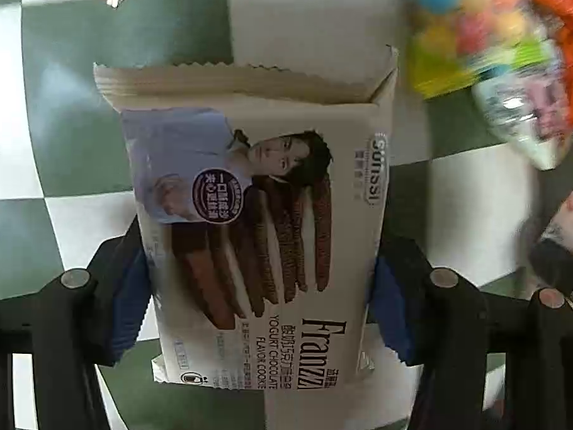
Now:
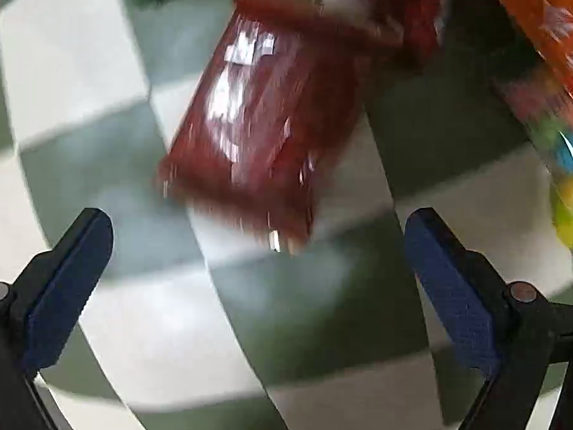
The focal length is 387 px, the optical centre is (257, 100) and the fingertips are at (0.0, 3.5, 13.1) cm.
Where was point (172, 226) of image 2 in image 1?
out of view
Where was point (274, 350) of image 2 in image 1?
[53, 115]
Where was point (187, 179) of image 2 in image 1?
out of view
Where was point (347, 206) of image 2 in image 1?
out of view
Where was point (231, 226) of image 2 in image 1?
out of view
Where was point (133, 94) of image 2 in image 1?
out of view
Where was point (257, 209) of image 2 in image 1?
out of view
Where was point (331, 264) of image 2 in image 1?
[145, 25]
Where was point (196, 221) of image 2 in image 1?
out of view
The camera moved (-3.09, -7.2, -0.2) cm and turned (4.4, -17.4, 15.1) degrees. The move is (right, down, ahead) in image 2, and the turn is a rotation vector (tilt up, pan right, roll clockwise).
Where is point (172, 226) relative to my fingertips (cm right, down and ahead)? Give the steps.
In image 1: out of view, so can't triangulate
Estimated depth ≈ 15.1 cm
Right of the camera ≈ -3.5 cm
Down from the camera ≈ 5.2 cm
Offset = (right, down, depth) − fingertips = (-3.5, 5.2, 15.1) − (0.0, 3.5, 13.1) = (-3.5, 1.7, 2.0) cm
Between the fingers? no
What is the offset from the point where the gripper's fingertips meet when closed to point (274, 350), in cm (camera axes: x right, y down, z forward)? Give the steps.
In image 1: (53, 115)
Lens distortion: too large to triangulate
Estimated depth ≈ 14.6 cm
Right of the camera ≈ 0.8 cm
Down from the camera ≈ 11.1 cm
Offset = (right, down, depth) − fingertips = (0.8, 11.1, 14.6) − (0.0, 3.5, 13.1) = (0.8, 7.6, 1.5) cm
Between the fingers? no
